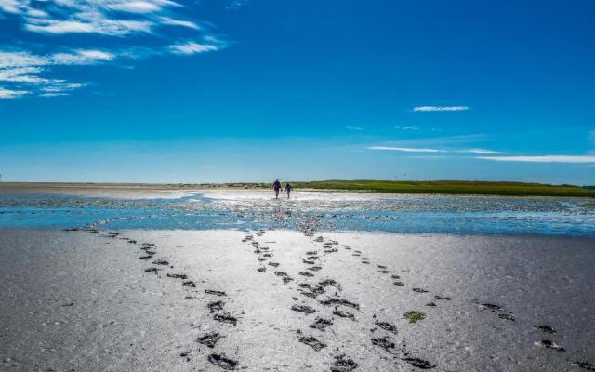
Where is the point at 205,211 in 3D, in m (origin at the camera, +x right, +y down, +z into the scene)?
(-8.01, 2.24, 37.50)

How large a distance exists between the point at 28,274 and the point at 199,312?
6.62 metres

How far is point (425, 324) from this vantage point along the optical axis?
8680 millimetres

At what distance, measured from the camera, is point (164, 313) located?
9.07 metres

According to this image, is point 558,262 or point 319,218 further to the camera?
point 319,218

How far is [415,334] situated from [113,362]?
529 centimetres

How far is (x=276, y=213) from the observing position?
35.6 meters

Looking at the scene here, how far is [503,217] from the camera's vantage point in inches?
1361

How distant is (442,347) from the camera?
24.7ft

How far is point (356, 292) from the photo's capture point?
11.0 m

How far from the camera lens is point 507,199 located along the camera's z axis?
67562 millimetres

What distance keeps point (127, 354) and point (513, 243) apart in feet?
60.6

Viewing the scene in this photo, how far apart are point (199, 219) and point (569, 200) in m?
64.8

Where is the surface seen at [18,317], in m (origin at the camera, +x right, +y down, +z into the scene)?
(-5.67, 2.67, 8.70)

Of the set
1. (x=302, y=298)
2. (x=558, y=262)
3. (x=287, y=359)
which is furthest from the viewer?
(x=558, y=262)

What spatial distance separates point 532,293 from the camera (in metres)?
11.2

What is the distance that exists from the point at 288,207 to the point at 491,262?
2873cm

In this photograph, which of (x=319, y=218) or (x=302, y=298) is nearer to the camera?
(x=302, y=298)

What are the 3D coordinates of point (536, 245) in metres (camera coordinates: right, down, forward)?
(10.84, 2.72, 19.42)

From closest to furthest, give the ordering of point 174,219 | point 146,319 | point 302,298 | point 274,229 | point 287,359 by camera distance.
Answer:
point 287,359, point 146,319, point 302,298, point 274,229, point 174,219

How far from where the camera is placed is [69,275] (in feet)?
40.8

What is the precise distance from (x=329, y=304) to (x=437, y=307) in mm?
2493

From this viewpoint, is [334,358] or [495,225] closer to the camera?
[334,358]
